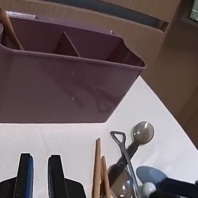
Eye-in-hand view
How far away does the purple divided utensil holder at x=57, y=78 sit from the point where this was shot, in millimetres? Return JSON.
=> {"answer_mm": 244}
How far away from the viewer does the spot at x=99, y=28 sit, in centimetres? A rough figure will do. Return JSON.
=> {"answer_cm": 33}
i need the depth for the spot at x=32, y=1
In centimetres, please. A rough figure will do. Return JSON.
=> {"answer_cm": 37}
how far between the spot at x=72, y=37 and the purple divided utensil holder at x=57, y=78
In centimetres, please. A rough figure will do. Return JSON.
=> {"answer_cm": 9}
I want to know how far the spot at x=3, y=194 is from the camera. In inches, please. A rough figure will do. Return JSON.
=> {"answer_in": 3}
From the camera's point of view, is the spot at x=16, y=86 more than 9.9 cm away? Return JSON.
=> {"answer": true}
